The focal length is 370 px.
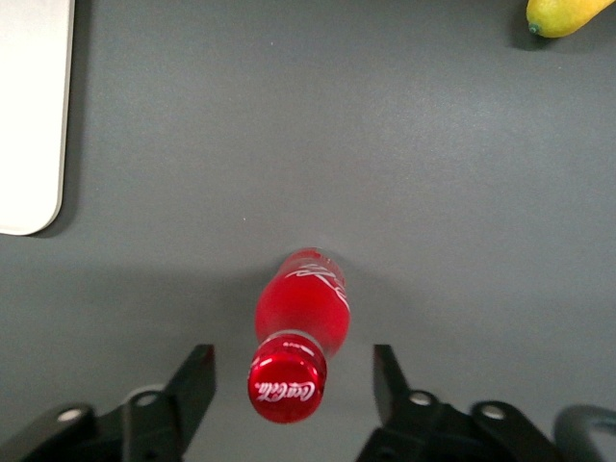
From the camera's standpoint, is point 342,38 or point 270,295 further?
point 342,38

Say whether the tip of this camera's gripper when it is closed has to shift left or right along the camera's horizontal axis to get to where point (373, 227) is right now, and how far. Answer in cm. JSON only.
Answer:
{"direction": "right", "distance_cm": 6.0}

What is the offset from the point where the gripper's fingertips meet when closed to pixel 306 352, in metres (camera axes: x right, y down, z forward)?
(0.008, -0.009, -0.019)

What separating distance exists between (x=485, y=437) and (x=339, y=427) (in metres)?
0.265

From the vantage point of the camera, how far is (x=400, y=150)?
0.987 ft

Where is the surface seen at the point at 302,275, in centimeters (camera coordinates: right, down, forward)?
(-0.6, 2.5, 21.0)

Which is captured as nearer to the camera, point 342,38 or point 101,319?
point 342,38

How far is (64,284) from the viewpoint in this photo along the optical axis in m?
0.315

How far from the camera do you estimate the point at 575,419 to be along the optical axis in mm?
317

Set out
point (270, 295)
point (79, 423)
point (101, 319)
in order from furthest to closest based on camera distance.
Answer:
point (101, 319)
point (270, 295)
point (79, 423)

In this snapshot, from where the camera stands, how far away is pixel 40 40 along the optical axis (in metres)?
0.296

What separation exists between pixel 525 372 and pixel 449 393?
0.218 ft

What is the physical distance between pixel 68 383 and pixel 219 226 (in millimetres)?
195

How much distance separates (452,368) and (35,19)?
1.467 ft

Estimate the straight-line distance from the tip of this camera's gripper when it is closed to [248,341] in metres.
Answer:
0.172

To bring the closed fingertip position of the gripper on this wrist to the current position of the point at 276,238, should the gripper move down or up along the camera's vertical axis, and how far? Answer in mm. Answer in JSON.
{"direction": "up", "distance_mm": 48}

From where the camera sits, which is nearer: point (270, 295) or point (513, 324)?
point (270, 295)

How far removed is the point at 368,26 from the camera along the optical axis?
29.3 cm

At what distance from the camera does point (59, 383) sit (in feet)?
1.059

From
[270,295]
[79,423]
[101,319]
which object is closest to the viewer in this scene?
[79,423]

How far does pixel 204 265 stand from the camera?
1.022 feet

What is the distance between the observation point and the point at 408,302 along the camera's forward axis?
1.021ft

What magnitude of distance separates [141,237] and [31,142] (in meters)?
0.118

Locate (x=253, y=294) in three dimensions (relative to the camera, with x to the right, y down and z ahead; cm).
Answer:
(-5.0, 5.3, 31.3)

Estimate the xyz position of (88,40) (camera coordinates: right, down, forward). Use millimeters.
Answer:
(-182, -155, 298)

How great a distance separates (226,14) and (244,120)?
0.085 meters

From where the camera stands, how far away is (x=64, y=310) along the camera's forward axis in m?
0.317
